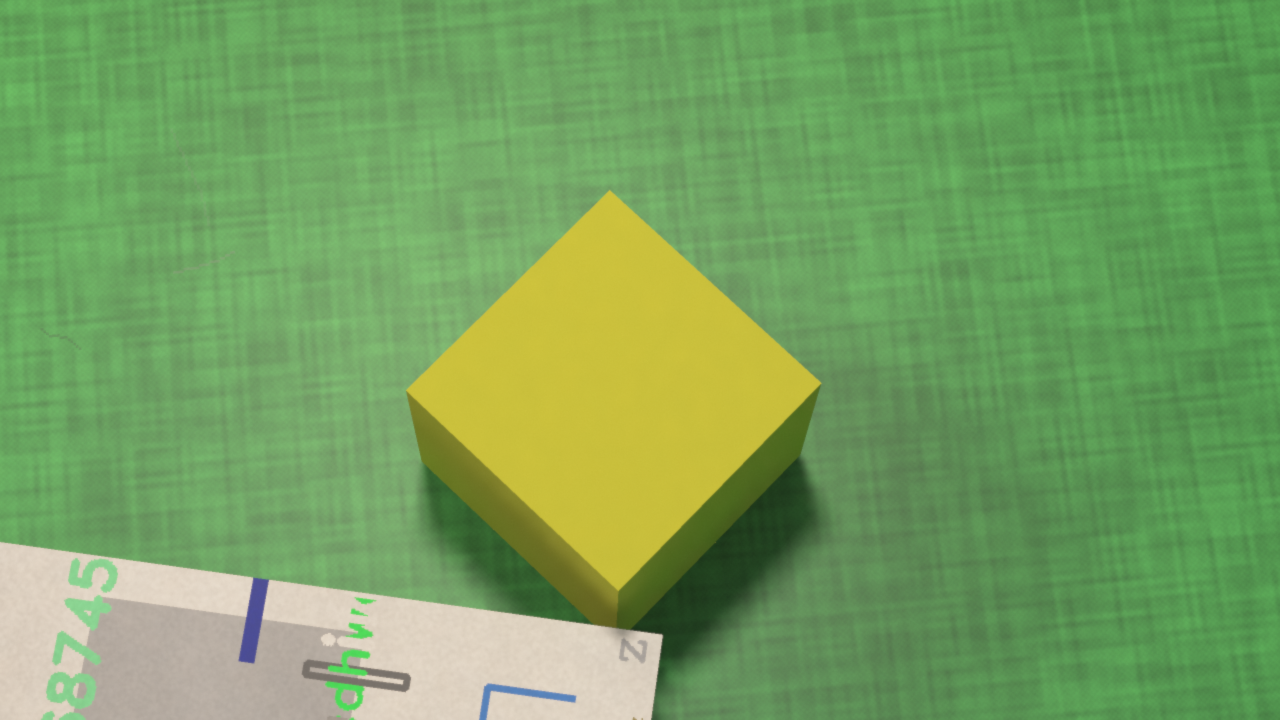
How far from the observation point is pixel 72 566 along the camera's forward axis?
16.99 inches

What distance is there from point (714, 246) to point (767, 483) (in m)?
0.042

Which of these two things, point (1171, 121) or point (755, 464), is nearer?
point (755, 464)

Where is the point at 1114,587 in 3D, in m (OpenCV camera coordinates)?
(0.075, 0.036, 0.462)

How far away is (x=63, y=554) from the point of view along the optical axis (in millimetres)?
432

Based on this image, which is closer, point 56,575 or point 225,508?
point 56,575

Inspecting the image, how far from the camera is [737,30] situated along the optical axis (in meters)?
0.486

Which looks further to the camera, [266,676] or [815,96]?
[815,96]

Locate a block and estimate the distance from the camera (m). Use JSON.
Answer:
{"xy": [612, 415], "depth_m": 0.424}

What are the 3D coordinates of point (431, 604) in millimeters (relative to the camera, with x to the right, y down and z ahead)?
(-31, 36, 431)

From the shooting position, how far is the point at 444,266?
474 mm

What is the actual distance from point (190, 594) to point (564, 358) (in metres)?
0.065

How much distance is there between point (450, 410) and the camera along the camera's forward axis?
424mm

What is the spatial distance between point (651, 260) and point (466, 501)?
0.056 meters

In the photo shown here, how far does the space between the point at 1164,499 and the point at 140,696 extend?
16.3 centimetres

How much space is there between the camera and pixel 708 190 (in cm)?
47.9

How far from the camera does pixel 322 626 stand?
43.0 cm

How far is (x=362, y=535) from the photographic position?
0.462m
